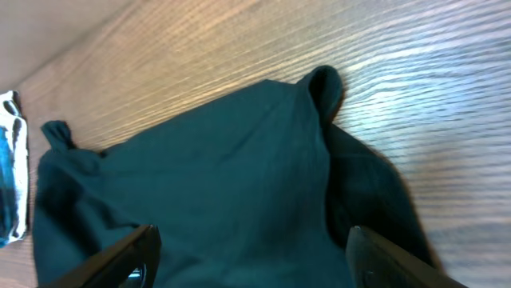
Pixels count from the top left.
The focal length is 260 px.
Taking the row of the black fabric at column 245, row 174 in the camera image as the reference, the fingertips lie below it.
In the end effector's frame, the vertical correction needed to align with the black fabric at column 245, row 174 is 4.1 cm down.
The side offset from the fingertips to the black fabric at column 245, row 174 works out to 0.7 cm left.
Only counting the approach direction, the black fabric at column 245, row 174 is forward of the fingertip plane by 11.2 cm.
